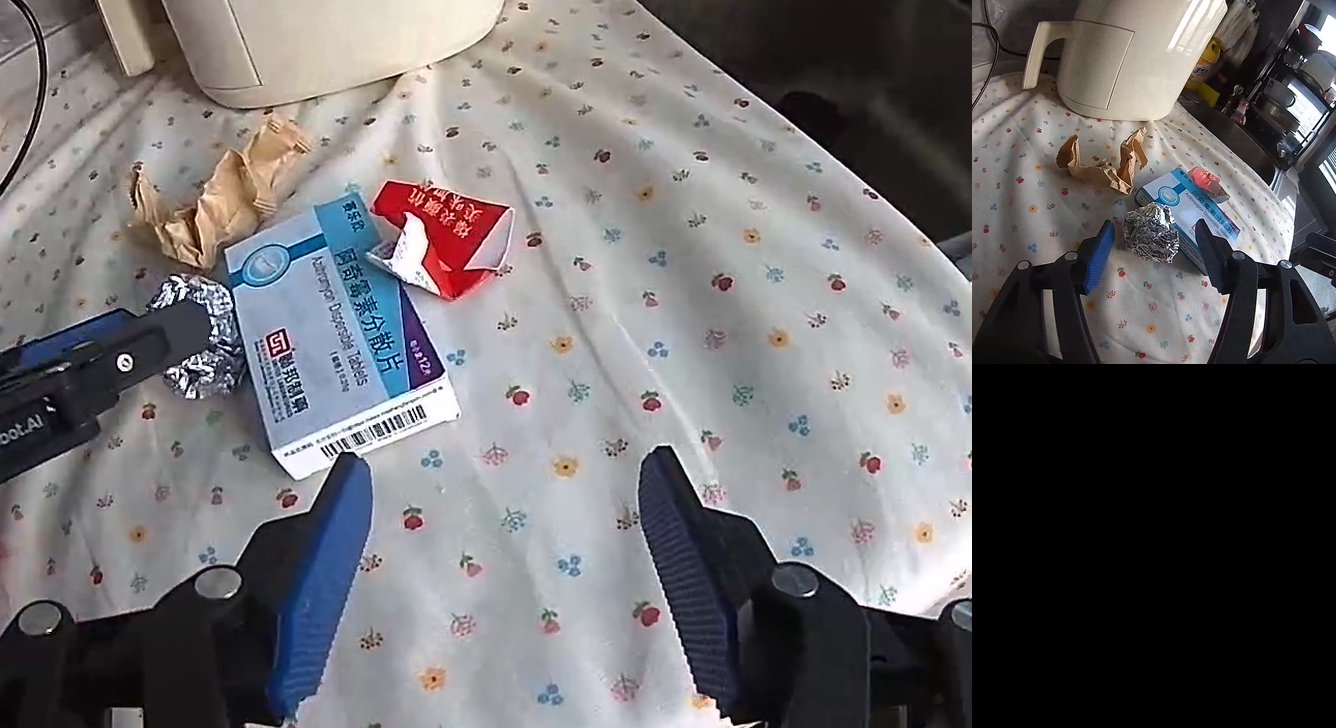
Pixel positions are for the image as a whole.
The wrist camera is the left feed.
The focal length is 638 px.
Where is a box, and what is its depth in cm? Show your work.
Pixel: (337, 334)
Edges: (249, 366), (412, 303)
Size in the image = sqrt((412 - 249)^2 + (366 - 303)^2) = 175 px
Real size ≈ 6.3 cm
Distance from the camera = focal length * real size / size in the image = 638 * 6.3 / 175 = 23.0 cm
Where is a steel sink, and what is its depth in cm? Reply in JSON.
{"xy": [865, 75], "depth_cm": 48.1}
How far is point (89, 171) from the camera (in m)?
0.347
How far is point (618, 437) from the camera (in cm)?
20.7
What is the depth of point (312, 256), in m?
0.243
